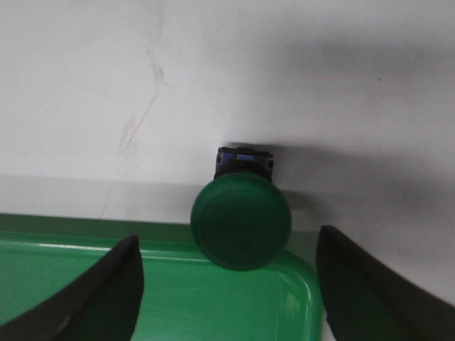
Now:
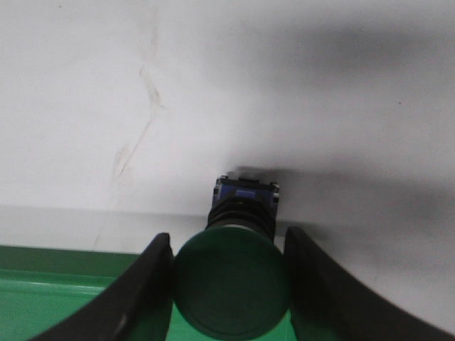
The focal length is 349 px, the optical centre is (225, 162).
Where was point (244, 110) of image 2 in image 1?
[241, 87]
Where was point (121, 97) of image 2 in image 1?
[128, 75]
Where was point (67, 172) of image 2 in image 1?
[78, 145]
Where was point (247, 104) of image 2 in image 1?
[244, 82]
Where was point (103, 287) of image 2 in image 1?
[111, 246]
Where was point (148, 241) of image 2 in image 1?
[152, 209]
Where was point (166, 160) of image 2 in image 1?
[169, 134]
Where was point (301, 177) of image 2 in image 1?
[293, 149]
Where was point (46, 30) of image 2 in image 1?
[62, 14]
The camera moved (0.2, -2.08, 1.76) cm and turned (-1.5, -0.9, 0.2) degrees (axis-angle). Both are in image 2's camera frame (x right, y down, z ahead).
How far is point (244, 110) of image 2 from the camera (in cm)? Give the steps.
In image 1: (241, 87)
Lens distortion: small
Without the rotation = (241, 87) rotated by (1.5, 0.9, -0.2) degrees = (246, 77)
Parallax in y = 77 - 110 = -33 px
Pixels from centre = 77 - 162 = -85 px
Depth = (focal length · move down - pixels from centre · move ahead) / parallax = (349 · (-2.08) - (-85) · 1.76) / (-33) = (-725.92 - (-149.6)) / (-33) = -576.32 / (-33) = 17.5 cm
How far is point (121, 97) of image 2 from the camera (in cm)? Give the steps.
In image 1: (128, 75)
Lens distortion: small
Without the rotation = (128, 75) rotated by (1.5, 0.9, -0.2) degrees = (133, 66)
Parallax in y = 66 - 97 = -31 px
Pixels from centre = 66 - 162 = -96 px
Depth = (focal length · move down - pixels from centre · move ahead) / parallax = (349 · (-2.08) - (-96) · 1.76) / (-31) = (-725.92 - (-168.96)) / (-31) = -556.96 / (-31) = 18.0 cm
